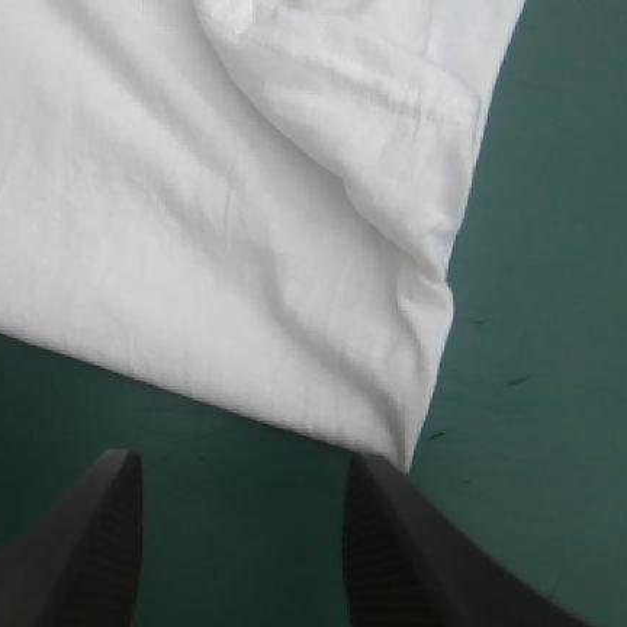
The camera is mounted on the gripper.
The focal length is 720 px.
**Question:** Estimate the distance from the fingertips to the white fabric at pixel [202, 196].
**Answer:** About 0.15 m

